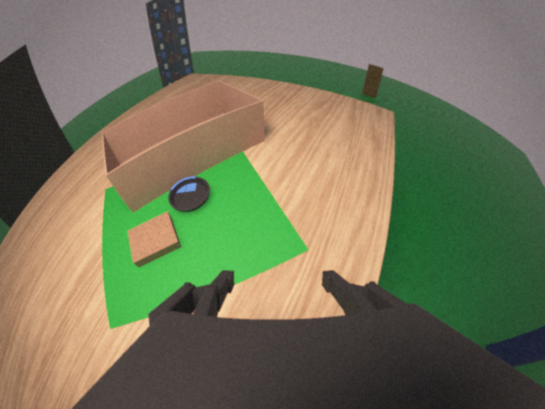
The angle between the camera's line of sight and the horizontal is 52°.
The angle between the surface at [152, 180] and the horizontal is 90°.
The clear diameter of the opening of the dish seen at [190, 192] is 7.4 centimeters.
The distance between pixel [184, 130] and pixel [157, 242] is 34.7 centimeters.
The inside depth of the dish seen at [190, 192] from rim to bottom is 1.1 centimeters.
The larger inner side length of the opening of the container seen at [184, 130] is 32.5 centimeters.
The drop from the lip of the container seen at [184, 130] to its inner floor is 10.2 centimeters.
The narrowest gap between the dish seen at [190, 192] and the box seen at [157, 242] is 1.2 centimeters.
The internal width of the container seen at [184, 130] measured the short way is 19.1 centimeters.
